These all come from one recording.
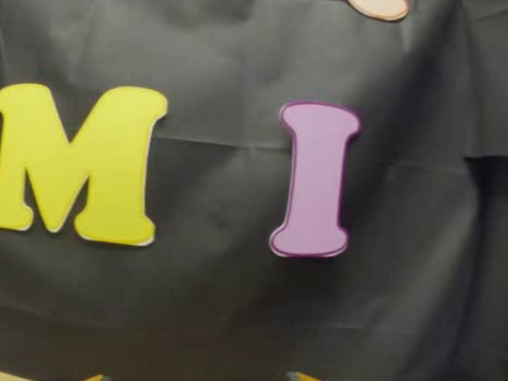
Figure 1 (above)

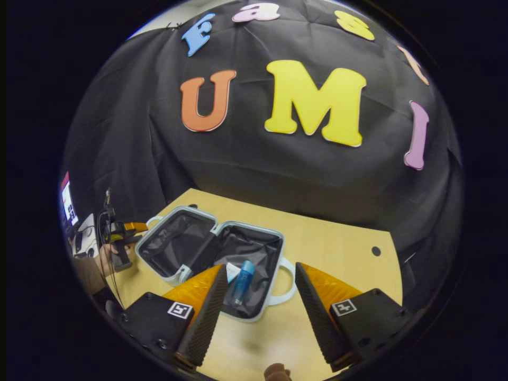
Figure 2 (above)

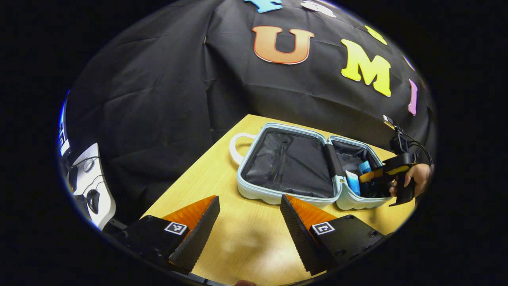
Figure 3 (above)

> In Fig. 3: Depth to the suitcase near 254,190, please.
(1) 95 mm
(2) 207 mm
2
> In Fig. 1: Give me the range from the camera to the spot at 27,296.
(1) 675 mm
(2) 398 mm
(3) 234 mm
1
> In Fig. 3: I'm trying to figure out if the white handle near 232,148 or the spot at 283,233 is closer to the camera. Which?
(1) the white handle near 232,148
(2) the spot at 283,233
2
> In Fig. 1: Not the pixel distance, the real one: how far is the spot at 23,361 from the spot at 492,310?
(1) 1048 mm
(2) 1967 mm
1
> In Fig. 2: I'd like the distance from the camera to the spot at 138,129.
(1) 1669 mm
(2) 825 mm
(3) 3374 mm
2
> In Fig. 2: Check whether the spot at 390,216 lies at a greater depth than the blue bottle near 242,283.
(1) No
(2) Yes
2
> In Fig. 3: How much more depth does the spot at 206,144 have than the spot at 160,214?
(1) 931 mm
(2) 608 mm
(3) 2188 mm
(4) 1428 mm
2
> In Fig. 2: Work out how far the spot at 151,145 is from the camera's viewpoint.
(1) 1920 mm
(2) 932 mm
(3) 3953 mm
2
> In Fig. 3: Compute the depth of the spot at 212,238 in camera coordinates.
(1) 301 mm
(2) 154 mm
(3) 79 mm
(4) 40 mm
2
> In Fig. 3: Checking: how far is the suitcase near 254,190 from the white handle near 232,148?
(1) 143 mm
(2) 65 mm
1
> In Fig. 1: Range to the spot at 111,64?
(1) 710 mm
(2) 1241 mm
1
